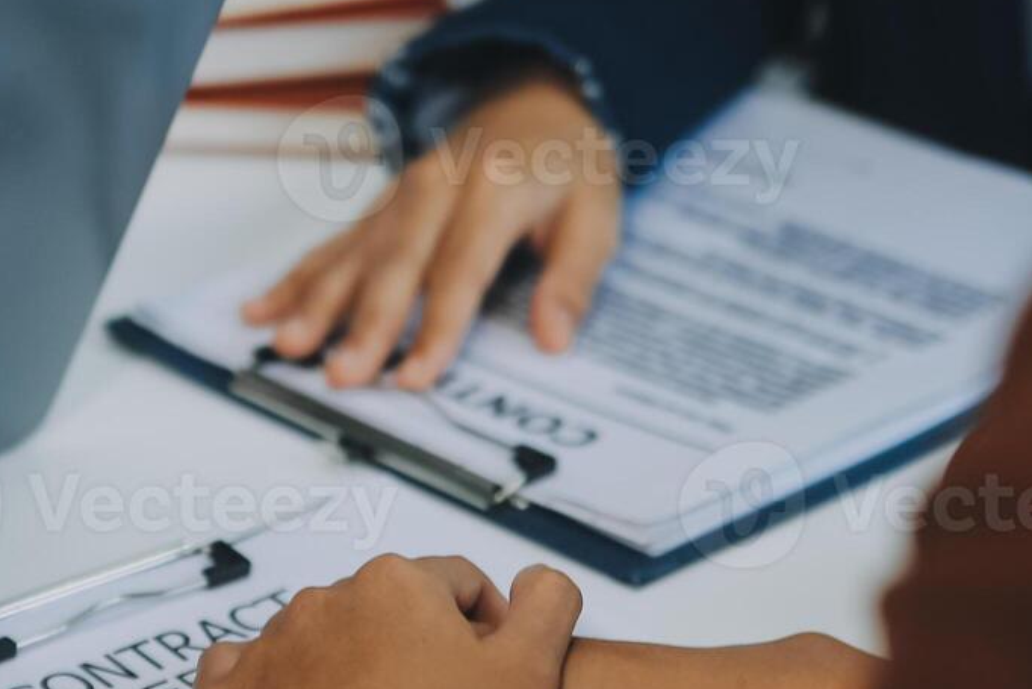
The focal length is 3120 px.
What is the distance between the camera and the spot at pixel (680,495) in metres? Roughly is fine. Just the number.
0.93
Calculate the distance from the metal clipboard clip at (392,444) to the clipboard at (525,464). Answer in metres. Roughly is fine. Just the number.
0.04
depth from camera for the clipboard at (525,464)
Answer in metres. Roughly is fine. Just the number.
0.93
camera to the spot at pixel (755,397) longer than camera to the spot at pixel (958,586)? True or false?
true
